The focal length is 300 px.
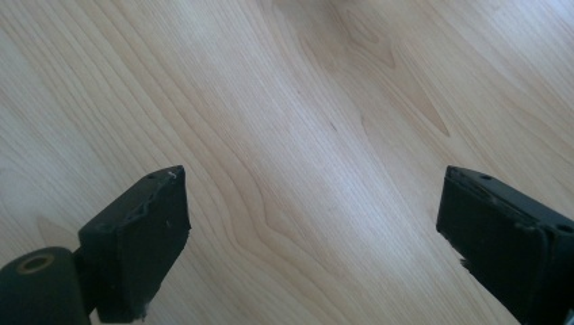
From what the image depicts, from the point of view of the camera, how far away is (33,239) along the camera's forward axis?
202 mm

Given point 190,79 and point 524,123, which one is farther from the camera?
point 524,123

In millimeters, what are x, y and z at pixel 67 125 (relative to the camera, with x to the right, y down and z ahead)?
(-160, -27, 212)

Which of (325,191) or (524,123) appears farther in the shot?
(524,123)

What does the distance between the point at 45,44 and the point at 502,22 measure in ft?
1.224

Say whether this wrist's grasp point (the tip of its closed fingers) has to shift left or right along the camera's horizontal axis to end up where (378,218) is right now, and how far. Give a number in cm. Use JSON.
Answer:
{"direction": "right", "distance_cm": 6.2}

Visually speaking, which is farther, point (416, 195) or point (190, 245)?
point (416, 195)

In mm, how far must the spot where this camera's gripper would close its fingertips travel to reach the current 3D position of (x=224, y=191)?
120

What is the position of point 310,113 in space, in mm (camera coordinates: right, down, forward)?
(19, -38, 231)

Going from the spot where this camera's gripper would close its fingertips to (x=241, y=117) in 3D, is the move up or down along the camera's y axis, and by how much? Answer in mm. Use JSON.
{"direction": "up", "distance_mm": 41}

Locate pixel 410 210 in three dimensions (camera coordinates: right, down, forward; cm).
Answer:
(9.8, 3.8, 23.0)

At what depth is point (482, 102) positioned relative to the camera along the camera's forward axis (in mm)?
246

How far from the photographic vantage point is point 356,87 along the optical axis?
237mm

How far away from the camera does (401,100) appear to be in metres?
0.239

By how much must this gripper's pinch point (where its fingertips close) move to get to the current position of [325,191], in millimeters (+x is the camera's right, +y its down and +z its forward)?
(21, 16, 113)

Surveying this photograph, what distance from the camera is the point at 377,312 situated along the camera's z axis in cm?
21.9

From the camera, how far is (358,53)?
24.0cm

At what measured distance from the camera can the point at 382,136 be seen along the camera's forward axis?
0.235 meters

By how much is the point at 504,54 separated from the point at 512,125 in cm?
6.2

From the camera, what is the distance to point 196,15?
0.231 metres

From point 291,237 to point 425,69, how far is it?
176 millimetres

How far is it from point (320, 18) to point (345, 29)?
2.3 centimetres

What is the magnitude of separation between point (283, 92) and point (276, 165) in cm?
5.8

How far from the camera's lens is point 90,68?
218 millimetres

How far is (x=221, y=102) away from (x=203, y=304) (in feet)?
0.485
